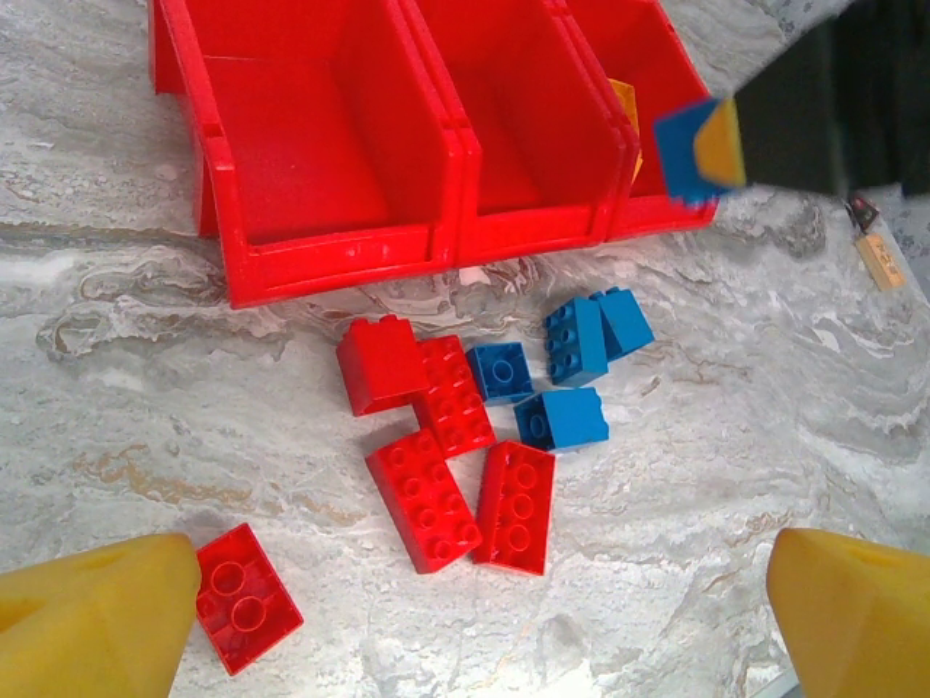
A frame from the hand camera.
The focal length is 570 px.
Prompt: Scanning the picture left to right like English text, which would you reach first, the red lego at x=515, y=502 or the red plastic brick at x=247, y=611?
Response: the red plastic brick

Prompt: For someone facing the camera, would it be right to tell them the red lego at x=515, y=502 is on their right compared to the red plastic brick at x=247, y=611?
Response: no

